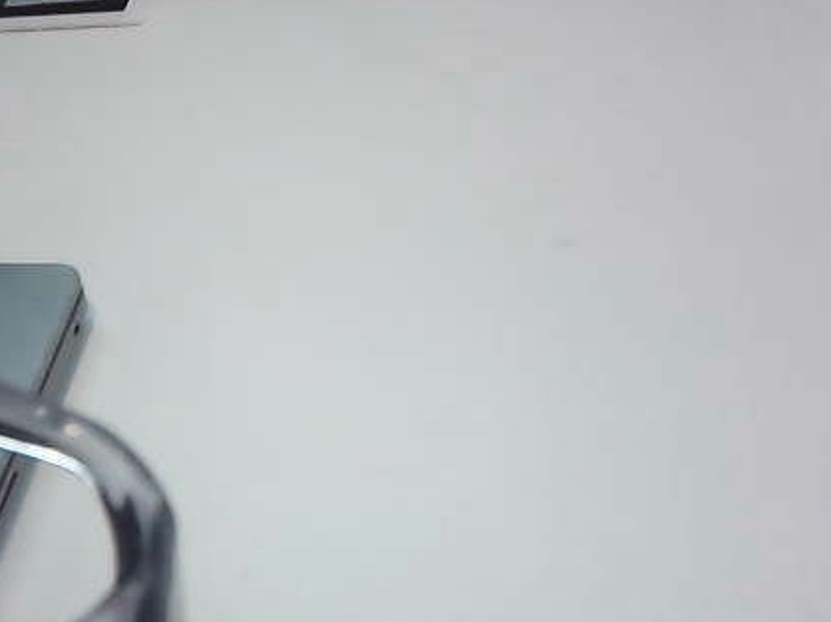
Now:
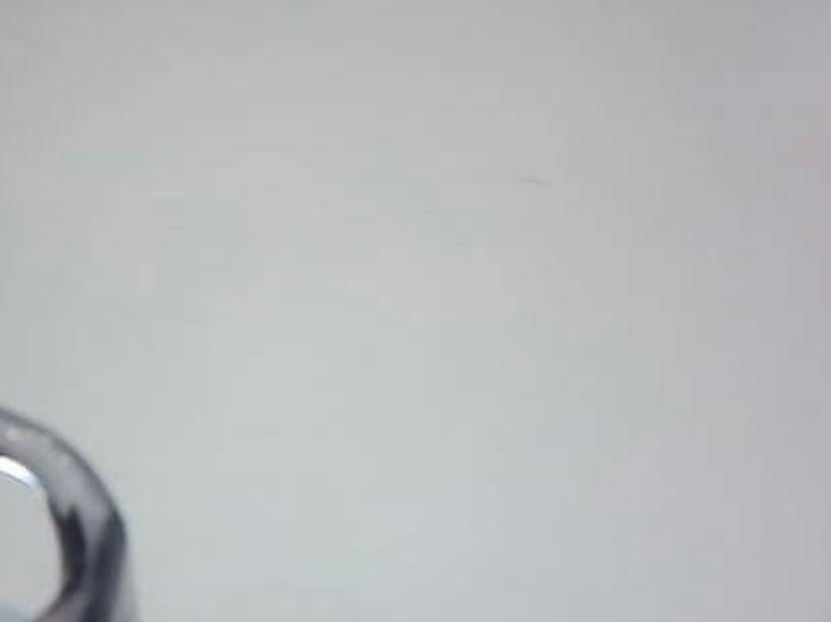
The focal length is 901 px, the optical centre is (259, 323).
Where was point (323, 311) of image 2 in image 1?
[408, 372]
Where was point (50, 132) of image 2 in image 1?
[159, 215]
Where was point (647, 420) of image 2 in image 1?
[675, 457]
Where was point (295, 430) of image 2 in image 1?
[398, 476]
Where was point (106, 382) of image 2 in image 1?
[243, 441]
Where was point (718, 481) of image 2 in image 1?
[732, 506]
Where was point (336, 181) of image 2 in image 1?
[407, 253]
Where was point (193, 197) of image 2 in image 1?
[289, 273]
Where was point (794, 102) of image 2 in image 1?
[793, 160]
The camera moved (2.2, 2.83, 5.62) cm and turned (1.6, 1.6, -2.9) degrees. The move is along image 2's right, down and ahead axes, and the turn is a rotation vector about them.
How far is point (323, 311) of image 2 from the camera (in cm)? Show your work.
In image 1: (408, 372)
Lens distortion: small
With the camera's turn undone = (408, 372) rotated by (-1.6, -1.6, 2.9) degrees = (379, 404)
Parallax in y = 404 - 311 = 93 px
Pixels from centre = 404 - 323 = 81 px
Depth = (focal length × move down - pixels from centre × move ahead) / parallax = (901 × 2.83 - 81 × 5.62) / 93 = (2549.83 - 455.22) / 93 = 2094.61 / 93 = 22.5 cm
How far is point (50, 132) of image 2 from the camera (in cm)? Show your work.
In image 1: (159, 215)
Lens distortion: small
With the camera's turn undone = (159, 215) rotated by (-1.6, -1.6, 2.9) degrees = (139, 235)
Parallax in y = 235 - 132 = 103 px
Pixels from centre = 235 - 323 = -88 px
Depth = (focal length × move down - pixels from centre × move ahead) / parallax = (901 × 2.83 - (-88) × 5.62) / 103 = (2549.83 - (-494.56)) / 103 = 3044.39 / 103 = 29.6 cm
